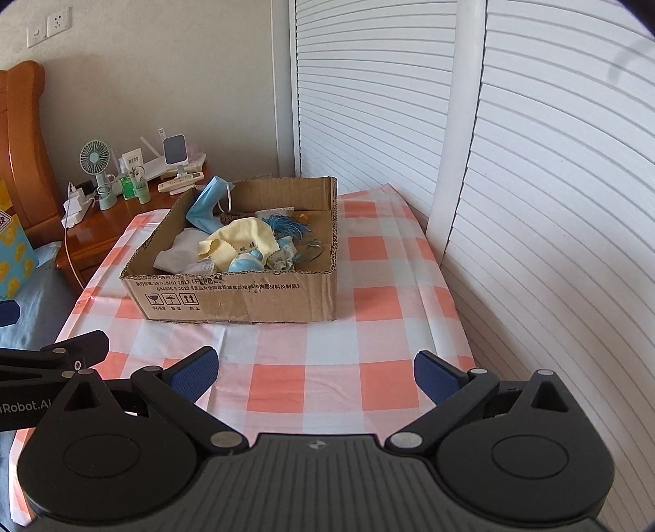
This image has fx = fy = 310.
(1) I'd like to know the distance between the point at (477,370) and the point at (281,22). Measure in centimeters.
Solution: Just about 108.8 centimeters.
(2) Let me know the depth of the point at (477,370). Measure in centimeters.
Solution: Looks like 9.8 centimeters.
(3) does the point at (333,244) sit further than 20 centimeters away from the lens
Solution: Yes.
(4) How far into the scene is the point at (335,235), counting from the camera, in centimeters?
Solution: Close to 33.7 centimeters.
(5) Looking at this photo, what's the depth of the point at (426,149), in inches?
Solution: Roughly 18.4 inches from the viewpoint.
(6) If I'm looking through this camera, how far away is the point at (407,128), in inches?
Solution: The camera is 19.4 inches from the point at (407,128).
